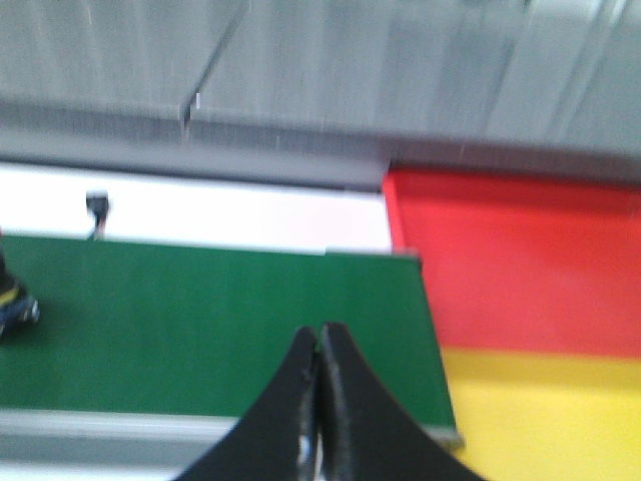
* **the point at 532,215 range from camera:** 0.569 m
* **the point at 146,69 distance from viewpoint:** 0.567 m
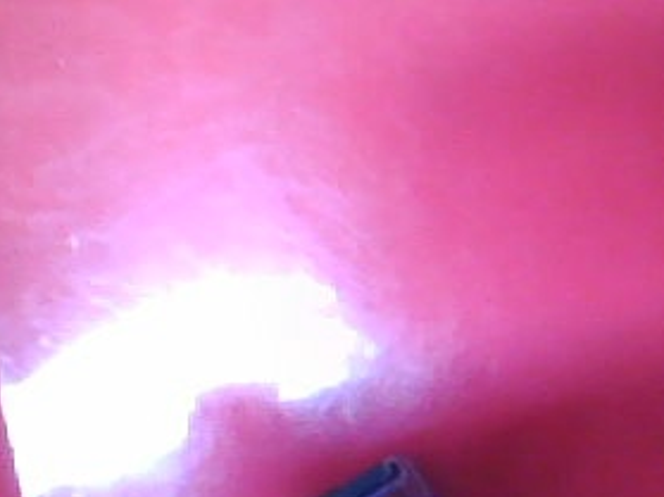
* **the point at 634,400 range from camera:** 0.170 m
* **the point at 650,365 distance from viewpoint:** 0.170 m
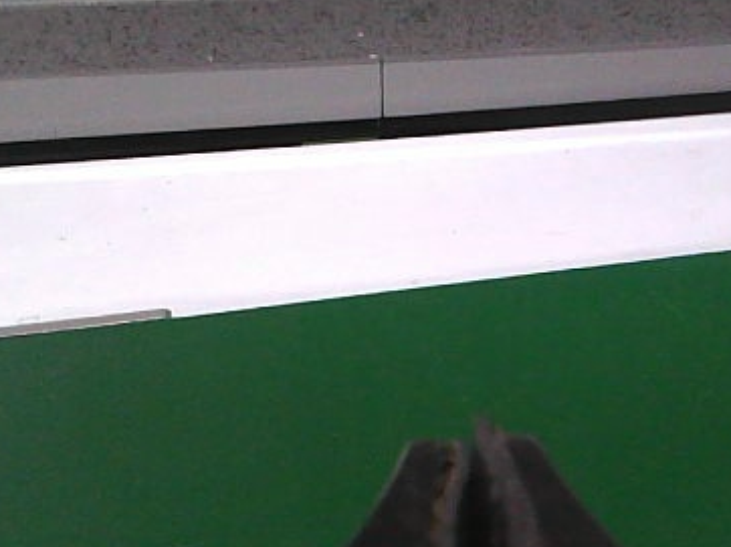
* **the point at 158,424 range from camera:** 0.350 m
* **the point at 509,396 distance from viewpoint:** 0.353 m
